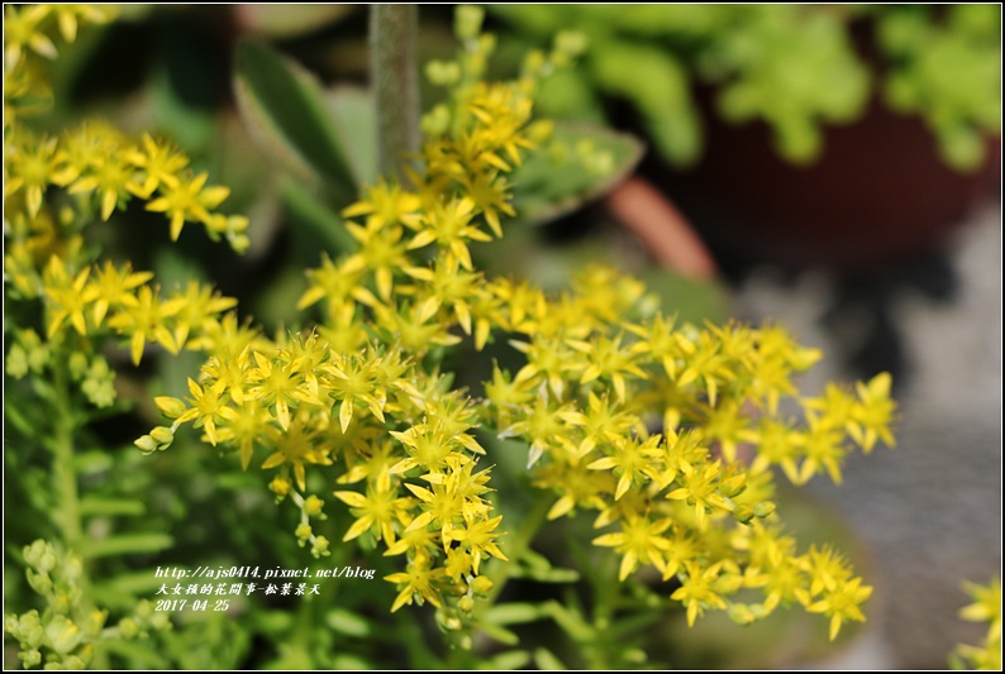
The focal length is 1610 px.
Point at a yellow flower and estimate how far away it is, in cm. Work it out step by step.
Location: (187, 202)
Edge pixels: (148, 210), (228, 189)
Apparent size = √((228 - 148)² + (210 - 189)²) = 83 px
Physical size ≈ 1.3 cm
Distance = focal length × physical size / apparent size = 1610 × 1.3 / 83 = 25.2 cm
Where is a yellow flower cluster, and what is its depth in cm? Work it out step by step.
Location: (551, 404)
Edge pixels: (70, 315), (867, 587)
Apparent size = √((867 - 70)² + (587 - 315)²) = 842 px
Physical size ≈ 12.7 cm
Distance = focal length × physical size / apparent size = 1610 × 12.7 / 842 = 24.3 cm
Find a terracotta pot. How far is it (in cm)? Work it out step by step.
Location: (827, 195)
Edge pixels: (672, 195), (996, 185)
Apparent size = √((996 - 672)² + (195 - 185)²) = 324 px
Physical size ≈ 9.5 cm
Distance = focal length × physical size / apparent size = 1610 × 9.5 / 324 = 47.2 cm
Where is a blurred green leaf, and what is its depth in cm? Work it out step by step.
Location: (290, 116)
Edge pixels: (239, 44), (348, 197)
Apparent size = √((348 - 239)² + (197 - 44)²) = 188 px
Physical size ≈ 3.3 cm
Distance = focal length × physical size / apparent size = 1610 × 3.3 / 188 = 28.3 cm
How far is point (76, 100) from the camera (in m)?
0.325
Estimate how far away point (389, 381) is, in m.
0.222
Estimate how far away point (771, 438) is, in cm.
25.8
